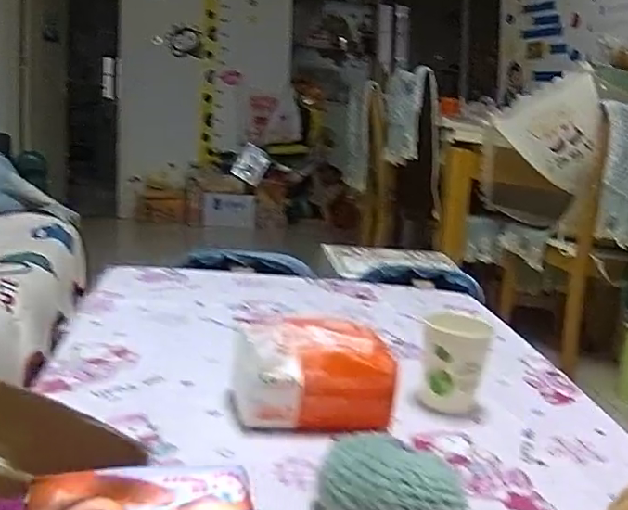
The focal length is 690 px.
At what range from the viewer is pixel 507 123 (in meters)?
2.046

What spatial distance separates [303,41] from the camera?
4946mm

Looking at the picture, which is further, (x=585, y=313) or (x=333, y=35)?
(x=333, y=35)

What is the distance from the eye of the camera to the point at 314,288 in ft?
3.300

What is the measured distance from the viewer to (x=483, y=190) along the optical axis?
7.576 ft

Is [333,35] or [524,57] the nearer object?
[524,57]

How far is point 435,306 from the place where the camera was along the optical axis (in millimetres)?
990

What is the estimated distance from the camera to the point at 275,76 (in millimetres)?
4261

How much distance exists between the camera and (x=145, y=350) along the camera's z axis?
68.0 centimetres

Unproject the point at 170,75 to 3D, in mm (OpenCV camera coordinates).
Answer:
(-835, -1131, 4156)

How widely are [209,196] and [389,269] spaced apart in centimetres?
309.6

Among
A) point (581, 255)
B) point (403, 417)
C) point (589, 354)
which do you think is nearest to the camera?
point (403, 417)

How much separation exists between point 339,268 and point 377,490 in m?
0.860

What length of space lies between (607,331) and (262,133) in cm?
252.0

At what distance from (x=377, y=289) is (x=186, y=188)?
10.827 ft

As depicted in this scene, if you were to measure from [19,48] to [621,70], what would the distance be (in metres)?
3.438

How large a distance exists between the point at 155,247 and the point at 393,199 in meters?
1.487

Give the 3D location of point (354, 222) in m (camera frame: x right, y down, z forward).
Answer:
(0.261, -0.211, 4.404)

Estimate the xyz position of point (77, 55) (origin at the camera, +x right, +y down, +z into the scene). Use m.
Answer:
(-1.662, -1.547, 4.831)

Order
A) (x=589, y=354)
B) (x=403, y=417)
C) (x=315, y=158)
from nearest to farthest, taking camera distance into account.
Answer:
(x=403, y=417)
(x=589, y=354)
(x=315, y=158)

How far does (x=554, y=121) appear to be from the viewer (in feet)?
6.493

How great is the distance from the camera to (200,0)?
161.51 inches

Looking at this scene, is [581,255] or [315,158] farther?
[315,158]
